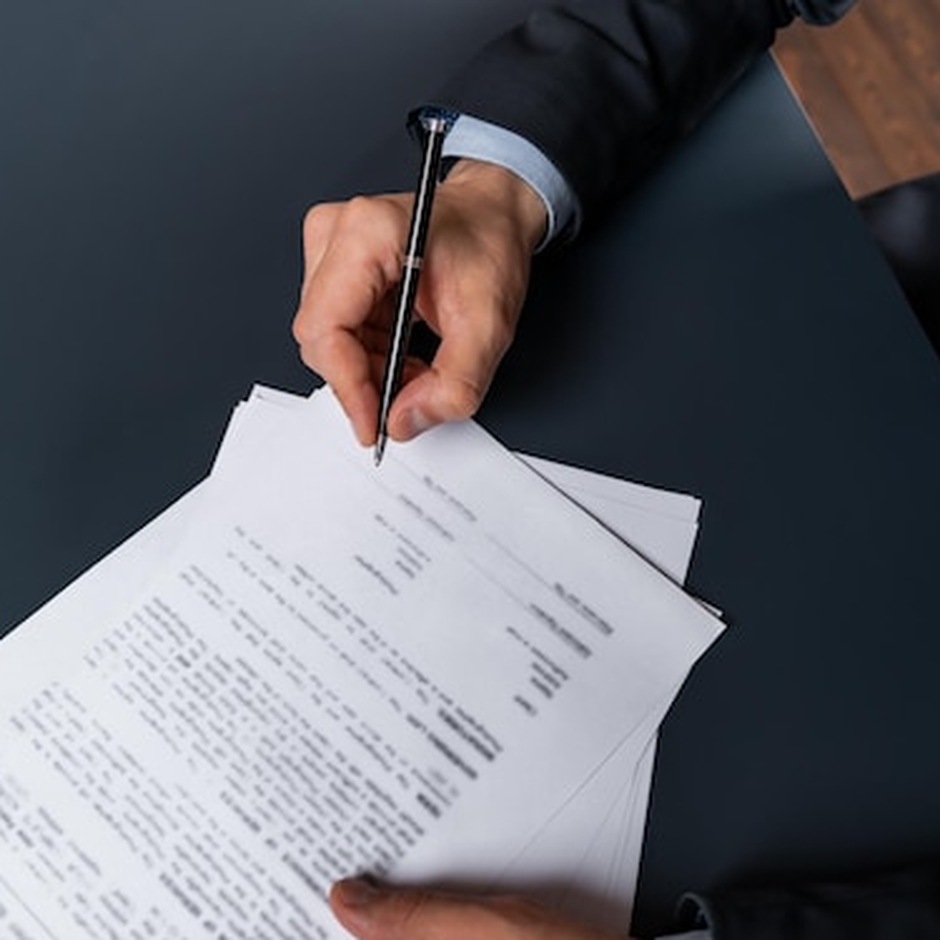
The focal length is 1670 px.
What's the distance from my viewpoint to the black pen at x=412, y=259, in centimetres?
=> roughly 56.8cm
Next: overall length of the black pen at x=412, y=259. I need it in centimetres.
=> roughly 12.7cm
